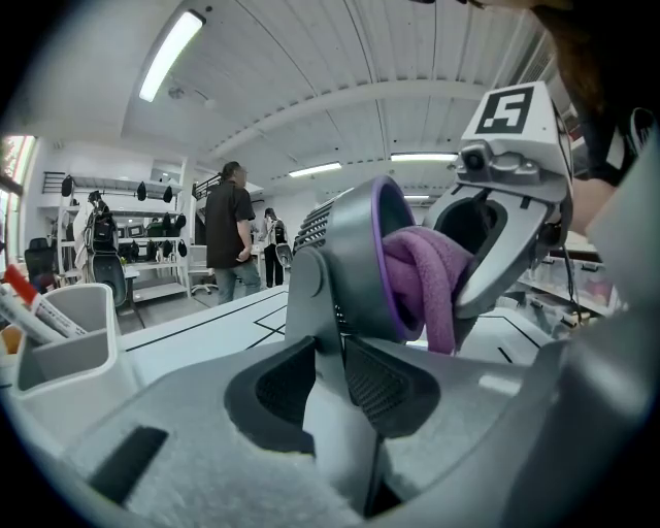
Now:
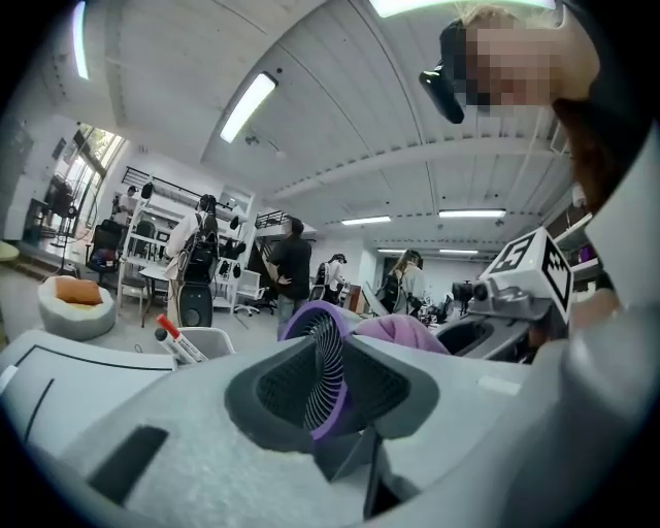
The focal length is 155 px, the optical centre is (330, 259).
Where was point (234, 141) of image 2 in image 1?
[156, 99]
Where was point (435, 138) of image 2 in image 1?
[387, 77]
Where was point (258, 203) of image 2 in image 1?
[192, 168]
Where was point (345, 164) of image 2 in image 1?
[287, 107]
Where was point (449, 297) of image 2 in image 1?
hidden
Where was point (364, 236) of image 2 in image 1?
[315, 188]
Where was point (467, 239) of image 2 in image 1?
[418, 185]
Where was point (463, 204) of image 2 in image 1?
[415, 148]
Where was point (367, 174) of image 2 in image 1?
[312, 117]
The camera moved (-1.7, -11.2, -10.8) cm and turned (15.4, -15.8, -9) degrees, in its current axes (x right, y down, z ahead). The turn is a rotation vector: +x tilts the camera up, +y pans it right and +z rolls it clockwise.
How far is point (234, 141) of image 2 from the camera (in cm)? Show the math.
In image 1: (156, 99)
Lens distortion: too large to triangulate
Estimated depth ≈ 198.8 cm
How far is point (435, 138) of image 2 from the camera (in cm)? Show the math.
In image 1: (387, 77)
Lens distortion: too large to triangulate
Estimated depth ≈ 146.1 cm
